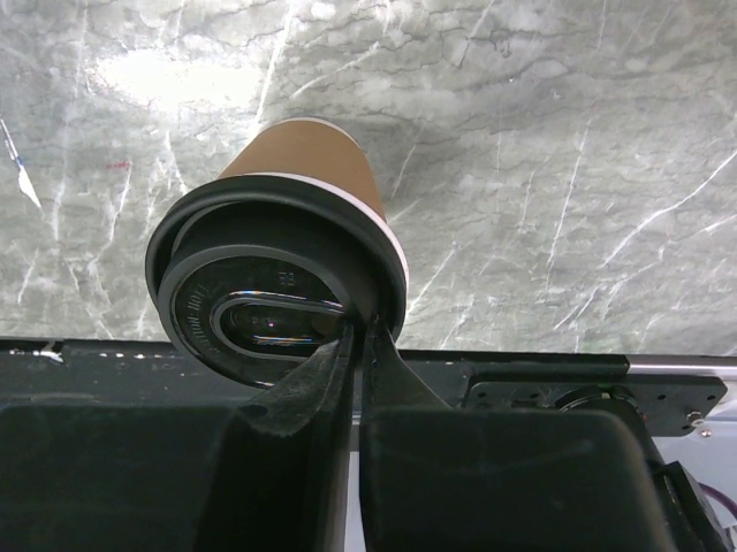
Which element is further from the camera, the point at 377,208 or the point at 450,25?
the point at 450,25

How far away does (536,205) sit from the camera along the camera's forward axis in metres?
0.25

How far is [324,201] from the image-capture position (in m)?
0.13

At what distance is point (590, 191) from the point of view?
0.804ft

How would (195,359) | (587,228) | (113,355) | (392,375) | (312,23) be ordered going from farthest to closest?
(113,355) > (587,228) > (312,23) > (195,359) > (392,375)

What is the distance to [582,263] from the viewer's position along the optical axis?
0.28 metres

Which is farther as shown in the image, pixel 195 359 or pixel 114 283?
pixel 114 283

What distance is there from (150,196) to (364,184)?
137 mm

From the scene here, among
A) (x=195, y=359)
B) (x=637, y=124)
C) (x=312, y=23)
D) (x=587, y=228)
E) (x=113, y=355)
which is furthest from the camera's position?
(x=113, y=355)

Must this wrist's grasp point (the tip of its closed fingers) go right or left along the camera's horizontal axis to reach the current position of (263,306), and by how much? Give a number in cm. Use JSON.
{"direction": "left", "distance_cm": 3.1}

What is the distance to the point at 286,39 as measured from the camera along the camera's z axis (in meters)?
0.20

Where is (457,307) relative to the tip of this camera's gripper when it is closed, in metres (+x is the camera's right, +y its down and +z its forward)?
(0.058, 0.004, 0.146)

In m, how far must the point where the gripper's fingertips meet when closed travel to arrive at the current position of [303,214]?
0.04

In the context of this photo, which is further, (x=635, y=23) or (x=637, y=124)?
(x=637, y=124)

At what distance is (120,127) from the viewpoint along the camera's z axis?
21.6 centimetres

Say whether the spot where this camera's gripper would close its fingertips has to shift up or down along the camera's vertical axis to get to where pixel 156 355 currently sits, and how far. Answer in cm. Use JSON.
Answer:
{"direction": "down", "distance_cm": 3.9}

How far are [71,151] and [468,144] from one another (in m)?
0.20

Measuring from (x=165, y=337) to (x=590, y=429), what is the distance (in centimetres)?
31.8

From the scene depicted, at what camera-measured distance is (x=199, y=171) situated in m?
0.23

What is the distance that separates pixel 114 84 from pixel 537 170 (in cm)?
20.8

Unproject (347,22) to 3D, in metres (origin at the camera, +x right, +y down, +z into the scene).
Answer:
(-0.013, -0.107, 0.191)

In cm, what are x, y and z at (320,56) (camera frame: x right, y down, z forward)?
(-2.5, -9.6, 20.0)

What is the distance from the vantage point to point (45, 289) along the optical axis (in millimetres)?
276

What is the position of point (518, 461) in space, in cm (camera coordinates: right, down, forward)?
(1.0, 1.3, 3.1)

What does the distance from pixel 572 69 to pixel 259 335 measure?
18.0cm

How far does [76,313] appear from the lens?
290mm

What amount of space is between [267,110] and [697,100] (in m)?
0.21
